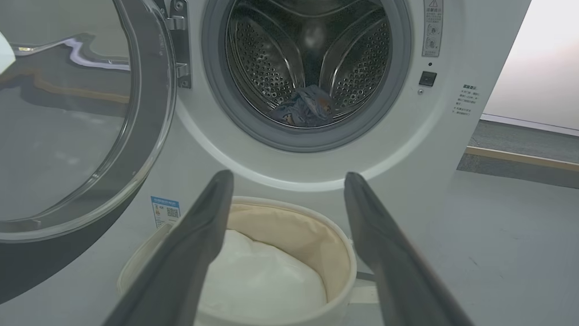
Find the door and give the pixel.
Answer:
(46,121)

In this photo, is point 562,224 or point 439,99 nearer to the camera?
point 439,99

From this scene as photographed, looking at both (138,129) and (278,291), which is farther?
(278,291)

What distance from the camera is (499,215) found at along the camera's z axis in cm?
91.2

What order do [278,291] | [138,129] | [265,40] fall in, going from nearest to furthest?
1. [138,129]
2. [278,291]
3. [265,40]

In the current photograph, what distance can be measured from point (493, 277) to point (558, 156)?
80.2 centimetres

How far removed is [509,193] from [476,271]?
493 mm

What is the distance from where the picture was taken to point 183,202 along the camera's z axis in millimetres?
632

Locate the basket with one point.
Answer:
(349, 258)

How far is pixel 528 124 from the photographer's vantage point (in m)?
1.327

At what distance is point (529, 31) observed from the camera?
1.102 meters

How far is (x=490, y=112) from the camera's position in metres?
1.341

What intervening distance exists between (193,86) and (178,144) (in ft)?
0.397

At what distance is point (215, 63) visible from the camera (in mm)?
466

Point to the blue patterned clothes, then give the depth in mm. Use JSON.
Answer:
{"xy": [303, 109], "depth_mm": 633}

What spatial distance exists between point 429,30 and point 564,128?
1.494 m

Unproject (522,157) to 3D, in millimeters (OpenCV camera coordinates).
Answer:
(962, -20, 1121)

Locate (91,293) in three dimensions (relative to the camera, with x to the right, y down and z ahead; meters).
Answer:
(-0.412, 0.271, 0.592)

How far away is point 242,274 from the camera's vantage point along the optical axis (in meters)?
0.552

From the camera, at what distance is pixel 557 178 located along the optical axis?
1.140 metres

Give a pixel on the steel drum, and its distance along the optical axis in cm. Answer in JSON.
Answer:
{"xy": [308, 24], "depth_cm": 71.9}
